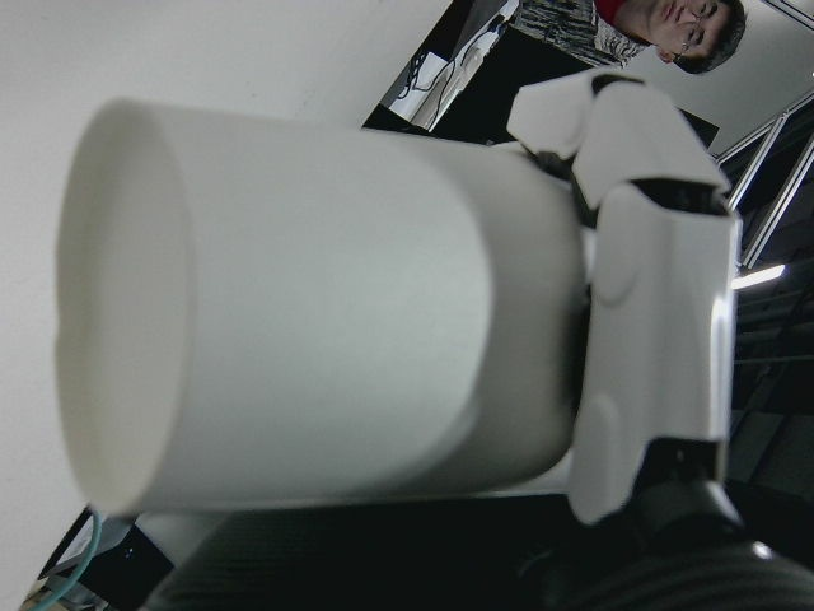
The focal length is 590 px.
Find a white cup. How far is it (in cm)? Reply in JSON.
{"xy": [312, 312], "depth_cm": 8.4}
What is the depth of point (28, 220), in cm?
23.8
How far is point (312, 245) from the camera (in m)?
0.086
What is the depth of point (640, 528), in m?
0.076
